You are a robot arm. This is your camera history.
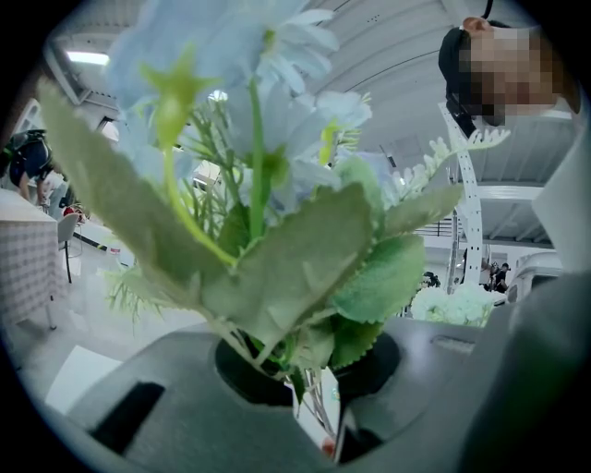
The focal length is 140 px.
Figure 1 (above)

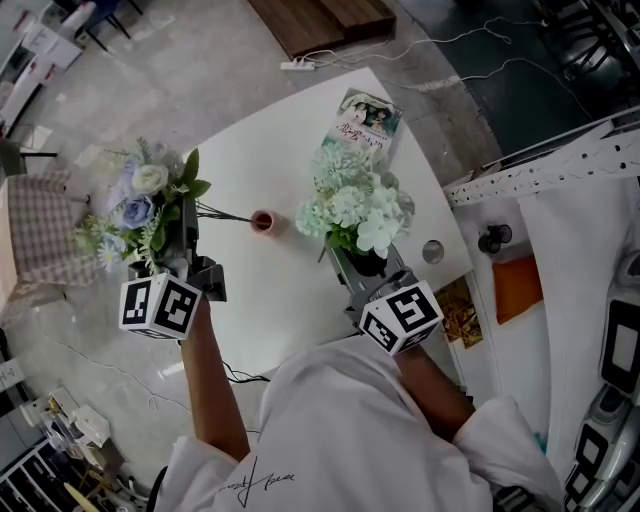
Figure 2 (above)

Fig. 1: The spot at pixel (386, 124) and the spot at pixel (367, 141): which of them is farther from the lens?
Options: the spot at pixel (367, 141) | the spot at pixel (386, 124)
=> the spot at pixel (367, 141)
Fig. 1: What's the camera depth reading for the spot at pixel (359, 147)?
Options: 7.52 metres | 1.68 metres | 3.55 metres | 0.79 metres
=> 1.68 metres
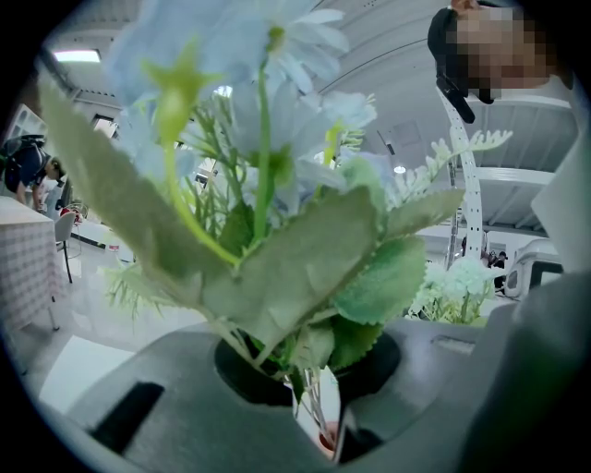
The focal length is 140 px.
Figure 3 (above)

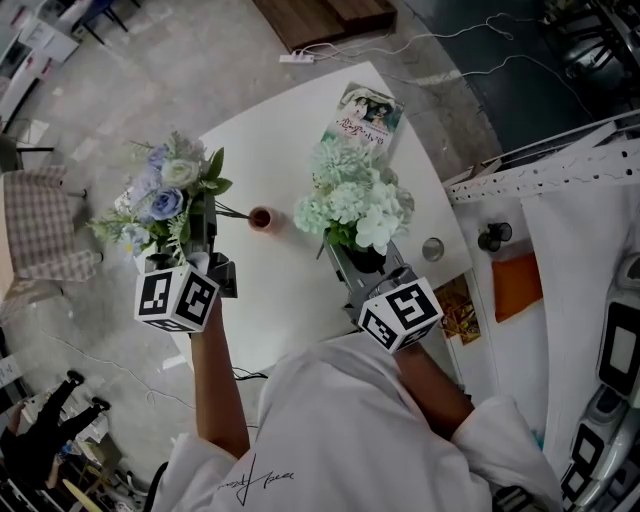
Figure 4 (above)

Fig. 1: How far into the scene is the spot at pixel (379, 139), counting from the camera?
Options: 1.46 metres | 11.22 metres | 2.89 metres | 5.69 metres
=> 1.46 metres
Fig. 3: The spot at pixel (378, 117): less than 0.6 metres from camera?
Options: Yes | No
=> No
